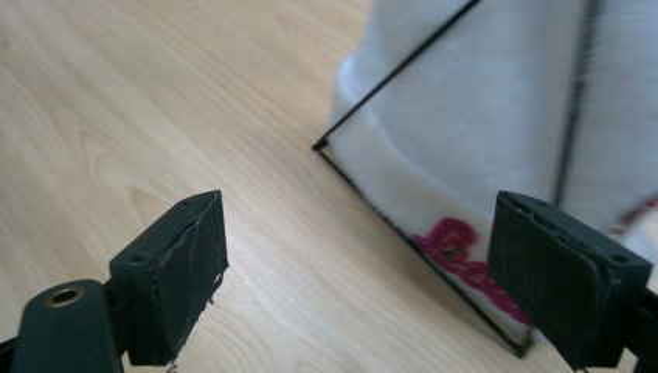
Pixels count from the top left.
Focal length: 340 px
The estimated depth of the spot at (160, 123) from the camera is 26.7 cm.
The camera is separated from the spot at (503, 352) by 19.1 cm.
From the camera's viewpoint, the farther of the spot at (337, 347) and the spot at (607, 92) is the spot at (337, 347).
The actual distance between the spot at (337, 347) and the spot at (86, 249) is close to 15.9 cm.
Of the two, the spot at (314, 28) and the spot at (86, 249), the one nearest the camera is the spot at (86, 249).
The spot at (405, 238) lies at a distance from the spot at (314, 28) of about 26.9 cm.
